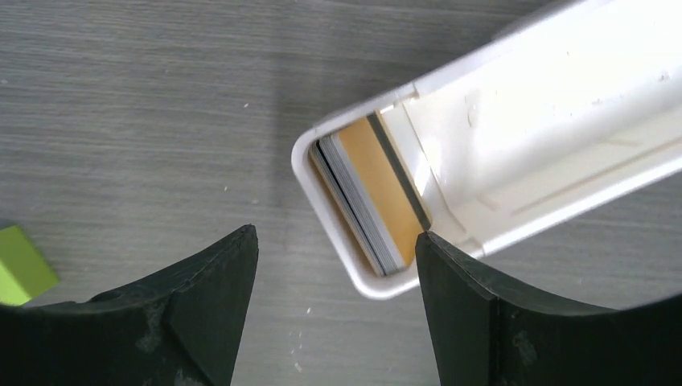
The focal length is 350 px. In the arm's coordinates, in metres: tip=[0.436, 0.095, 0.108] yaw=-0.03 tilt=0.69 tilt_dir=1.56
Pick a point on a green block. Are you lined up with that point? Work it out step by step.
Green block: at (29, 277)
Going straight down, the gripper lands at: (338, 210)
Gap right in the image ≈ -0.212 m
Gap up in the image ≈ -0.057 m
Image right, in the arm's axes = (cos(yaw), sin(yaw)) = (cos(-0.03), sin(-0.03)) = (1.000, -0.030)
Image up, in the arm's axes = (-sin(yaw), cos(yaw)) = (0.030, 1.000)
Move = gap right * image right + gap up * image up = -0.212 * (1.000, -0.030) + (-0.057) * (0.030, 1.000) = (-0.214, -0.051) m
New position = tip + move = (0.436, 0.095) + (-0.214, -0.051) = (0.222, 0.044) m
Length of the move = sqrt((-0.214)^2 + (-0.051)^2) = 0.220 m
Lined up (within 0.02 m)? 0.220 >= 0.02, so no
